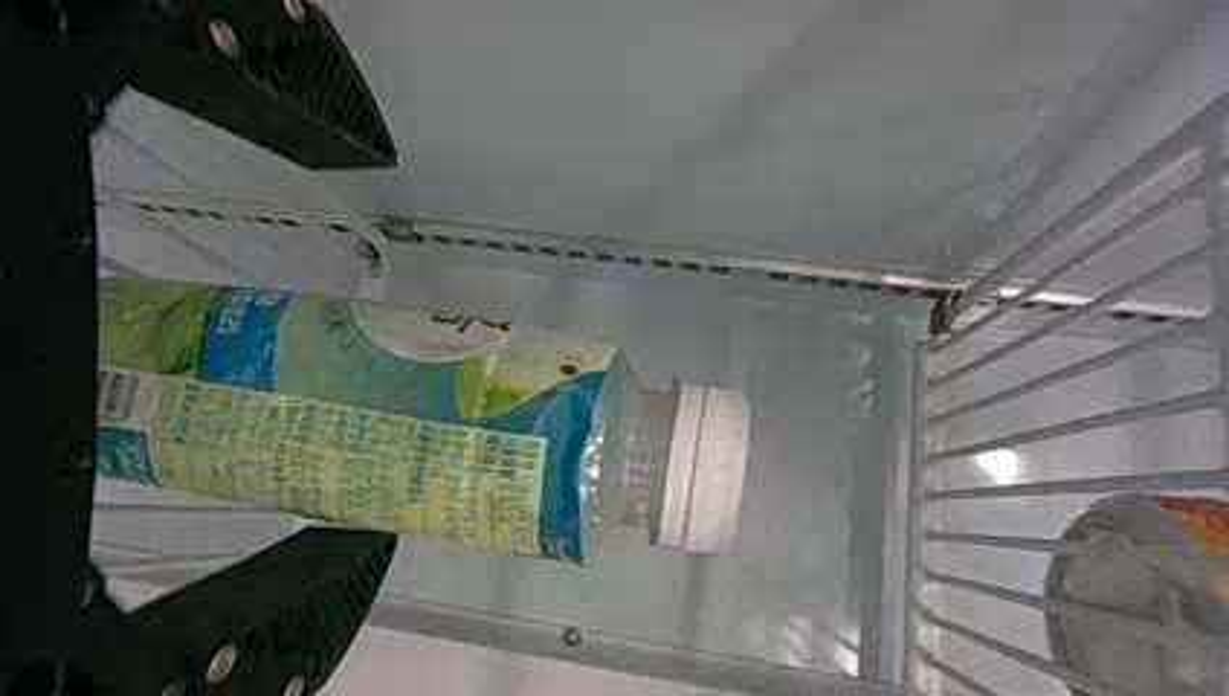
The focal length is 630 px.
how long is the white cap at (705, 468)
I'd guess 0.037 meters.
